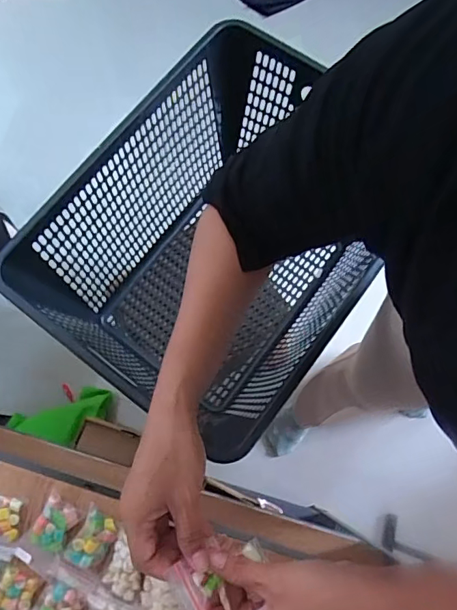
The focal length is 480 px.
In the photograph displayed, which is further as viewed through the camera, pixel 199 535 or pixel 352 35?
pixel 352 35

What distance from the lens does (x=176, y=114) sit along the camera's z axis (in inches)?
29.90

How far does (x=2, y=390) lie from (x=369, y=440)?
104.1 cm

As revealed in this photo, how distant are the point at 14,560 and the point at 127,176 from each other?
541 millimetres

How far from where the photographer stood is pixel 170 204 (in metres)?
0.901

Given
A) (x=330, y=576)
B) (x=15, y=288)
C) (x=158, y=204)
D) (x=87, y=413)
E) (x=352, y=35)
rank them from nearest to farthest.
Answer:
(x=330, y=576), (x=15, y=288), (x=158, y=204), (x=87, y=413), (x=352, y=35)

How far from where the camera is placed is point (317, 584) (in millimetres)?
341

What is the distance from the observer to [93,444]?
102.9 centimetres

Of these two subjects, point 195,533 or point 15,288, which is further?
point 15,288

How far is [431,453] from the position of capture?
126.0 cm

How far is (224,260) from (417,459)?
1062 mm

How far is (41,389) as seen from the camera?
136.1 centimetres

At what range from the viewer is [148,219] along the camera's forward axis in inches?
34.43

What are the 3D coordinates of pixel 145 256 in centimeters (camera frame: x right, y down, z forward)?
(-16.3, -9.4, 92.1)

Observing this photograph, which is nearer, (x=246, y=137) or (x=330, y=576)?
(x=330, y=576)

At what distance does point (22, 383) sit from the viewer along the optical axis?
1.366 meters

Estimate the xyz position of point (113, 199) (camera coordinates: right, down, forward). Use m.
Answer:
(-0.182, -0.167, 0.749)

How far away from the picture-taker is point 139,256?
0.911 metres

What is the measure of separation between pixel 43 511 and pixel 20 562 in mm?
53

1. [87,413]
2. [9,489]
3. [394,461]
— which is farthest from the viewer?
[394,461]

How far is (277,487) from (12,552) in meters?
0.860

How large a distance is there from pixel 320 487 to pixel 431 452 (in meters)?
0.300

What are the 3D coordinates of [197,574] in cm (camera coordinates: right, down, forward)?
(-2.5, 21.0, 37.0)
